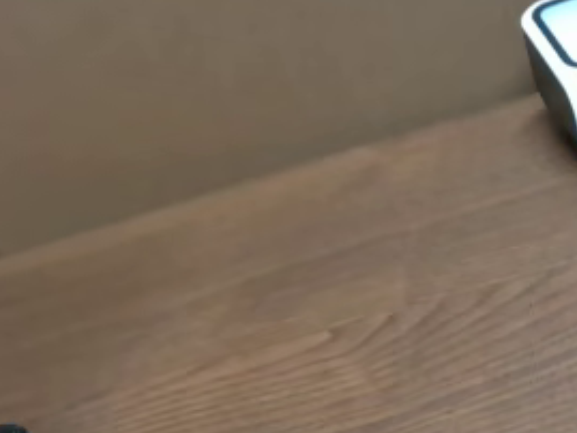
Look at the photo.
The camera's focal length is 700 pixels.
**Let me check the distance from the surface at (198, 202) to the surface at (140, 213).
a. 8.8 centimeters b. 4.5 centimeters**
a

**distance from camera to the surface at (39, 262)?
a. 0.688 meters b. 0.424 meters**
a

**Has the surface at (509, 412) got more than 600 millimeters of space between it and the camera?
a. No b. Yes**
a

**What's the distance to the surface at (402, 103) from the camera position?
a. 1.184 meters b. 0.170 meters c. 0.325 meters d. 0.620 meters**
d

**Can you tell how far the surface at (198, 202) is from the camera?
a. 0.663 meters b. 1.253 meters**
a

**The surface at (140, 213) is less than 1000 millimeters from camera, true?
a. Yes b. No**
a

